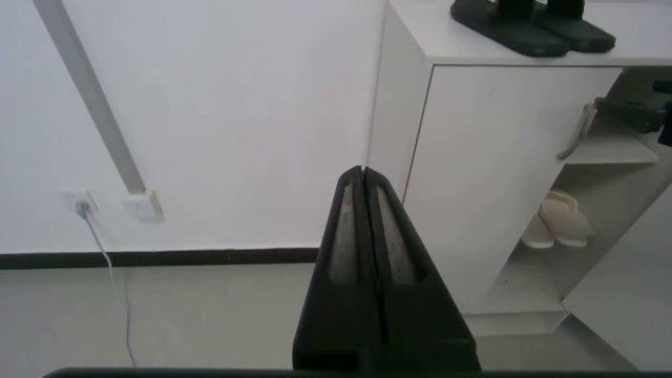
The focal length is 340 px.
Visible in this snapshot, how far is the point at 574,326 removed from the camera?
0.735 m

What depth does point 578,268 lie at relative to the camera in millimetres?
608

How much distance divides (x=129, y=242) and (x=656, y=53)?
2.824ft

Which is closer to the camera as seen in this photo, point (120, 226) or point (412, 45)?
point (412, 45)

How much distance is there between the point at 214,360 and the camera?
65.1 centimetres

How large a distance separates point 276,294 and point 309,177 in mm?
277

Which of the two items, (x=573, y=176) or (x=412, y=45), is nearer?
(x=412, y=45)

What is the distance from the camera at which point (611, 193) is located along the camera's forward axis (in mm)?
547

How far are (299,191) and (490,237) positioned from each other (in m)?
0.342

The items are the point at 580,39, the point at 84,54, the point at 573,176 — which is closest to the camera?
the point at 580,39

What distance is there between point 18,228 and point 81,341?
0.256 metres

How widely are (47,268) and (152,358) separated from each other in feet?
1.096

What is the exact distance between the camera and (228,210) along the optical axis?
67.3 centimetres

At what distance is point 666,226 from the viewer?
468 millimetres

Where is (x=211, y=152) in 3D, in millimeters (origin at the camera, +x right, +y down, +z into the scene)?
(-212, -66, 588)

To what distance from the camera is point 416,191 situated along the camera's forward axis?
15.34 inches

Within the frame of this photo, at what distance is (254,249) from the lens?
74.5 cm

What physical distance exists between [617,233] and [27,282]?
1128 millimetres

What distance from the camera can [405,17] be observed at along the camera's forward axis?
369 millimetres

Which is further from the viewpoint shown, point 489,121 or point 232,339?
point 232,339

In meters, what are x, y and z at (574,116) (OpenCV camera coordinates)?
(0.243, -0.076, 0.344)

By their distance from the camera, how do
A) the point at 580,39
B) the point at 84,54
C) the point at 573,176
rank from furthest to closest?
the point at 573,176, the point at 84,54, the point at 580,39

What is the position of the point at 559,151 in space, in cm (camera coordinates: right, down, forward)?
(24.7, -4.4, 37.5)
